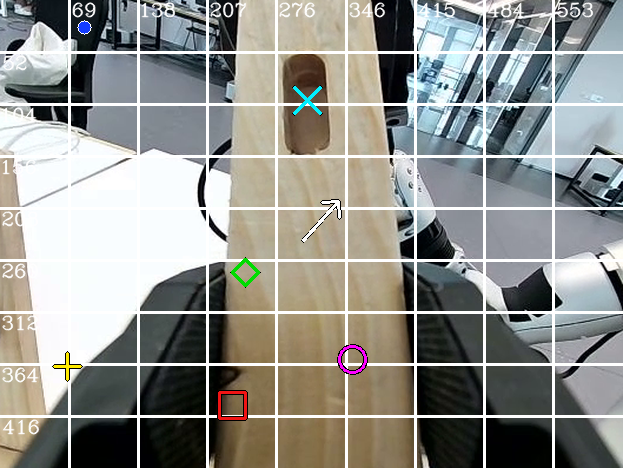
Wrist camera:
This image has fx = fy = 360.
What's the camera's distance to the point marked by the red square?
71 mm

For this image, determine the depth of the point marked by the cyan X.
98 mm

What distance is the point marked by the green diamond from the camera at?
80 mm

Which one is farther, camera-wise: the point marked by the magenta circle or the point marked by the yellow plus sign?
The point marked by the yellow plus sign

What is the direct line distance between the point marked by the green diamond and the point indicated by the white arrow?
27 mm

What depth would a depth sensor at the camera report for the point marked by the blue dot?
1346 mm

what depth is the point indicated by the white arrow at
84 mm

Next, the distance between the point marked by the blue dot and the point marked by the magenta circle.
1721 mm

